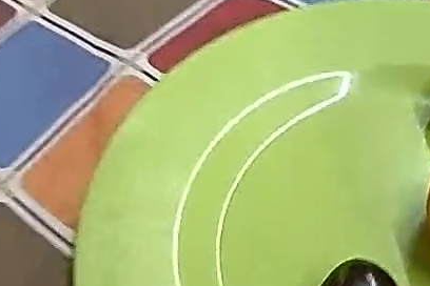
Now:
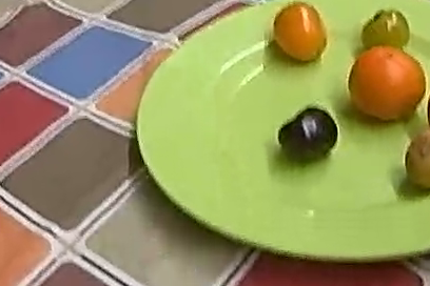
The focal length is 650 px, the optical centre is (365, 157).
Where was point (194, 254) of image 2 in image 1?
out of view
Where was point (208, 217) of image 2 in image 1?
out of view
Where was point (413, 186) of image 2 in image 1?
out of view
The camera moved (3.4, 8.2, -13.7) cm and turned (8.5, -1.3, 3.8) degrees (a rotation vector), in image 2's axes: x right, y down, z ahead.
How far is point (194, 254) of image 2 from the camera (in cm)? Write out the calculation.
Match in image 1: out of view, so can't triangulate
Depth ≈ 27.7 cm
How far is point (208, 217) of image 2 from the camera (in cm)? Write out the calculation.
Match in image 1: out of view, so can't triangulate
Depth ≈ 26.6 cm
